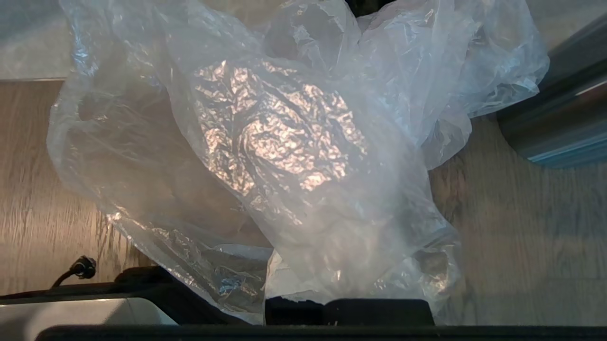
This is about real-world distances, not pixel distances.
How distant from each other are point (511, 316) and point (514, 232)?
6.21 inches

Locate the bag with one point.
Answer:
[284, 156]

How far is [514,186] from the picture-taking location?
24.13 inches

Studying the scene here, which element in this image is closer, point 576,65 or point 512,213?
point 576,65

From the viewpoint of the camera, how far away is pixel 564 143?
548mm

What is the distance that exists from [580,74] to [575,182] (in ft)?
0.843

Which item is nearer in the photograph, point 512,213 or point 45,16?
point 512,213

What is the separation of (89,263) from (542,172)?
0.868m

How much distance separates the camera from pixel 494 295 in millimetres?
585

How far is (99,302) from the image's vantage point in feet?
1.232

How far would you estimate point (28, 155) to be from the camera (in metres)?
0.682

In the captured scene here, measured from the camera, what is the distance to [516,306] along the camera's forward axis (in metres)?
0.580

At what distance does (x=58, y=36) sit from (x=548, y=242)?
1175 mm

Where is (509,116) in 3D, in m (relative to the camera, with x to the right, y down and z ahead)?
(0.412, -0.112, 0.609)

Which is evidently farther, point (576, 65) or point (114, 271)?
point (114, 271)

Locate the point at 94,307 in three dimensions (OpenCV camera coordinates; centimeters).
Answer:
(-26.0, 16.8, 37.5)

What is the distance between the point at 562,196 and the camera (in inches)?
24.20

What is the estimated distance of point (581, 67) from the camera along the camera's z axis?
475 millimetres
